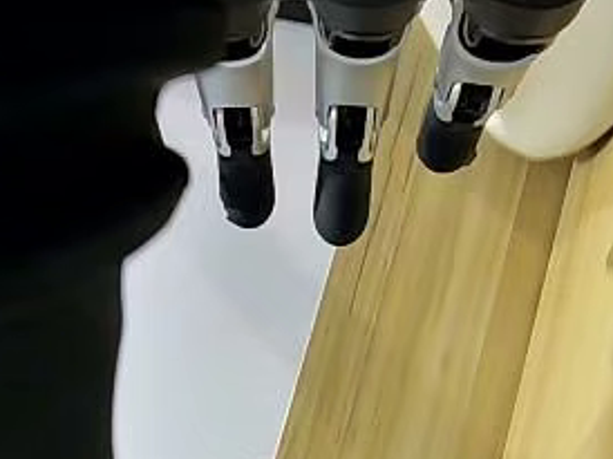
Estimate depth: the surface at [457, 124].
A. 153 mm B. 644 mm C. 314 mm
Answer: A
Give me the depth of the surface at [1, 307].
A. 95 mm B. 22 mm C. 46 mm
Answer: C
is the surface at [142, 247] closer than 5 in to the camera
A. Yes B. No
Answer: A
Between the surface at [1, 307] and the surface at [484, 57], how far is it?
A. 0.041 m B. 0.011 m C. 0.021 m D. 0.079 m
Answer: D
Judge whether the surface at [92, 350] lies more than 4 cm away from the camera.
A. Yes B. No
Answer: A
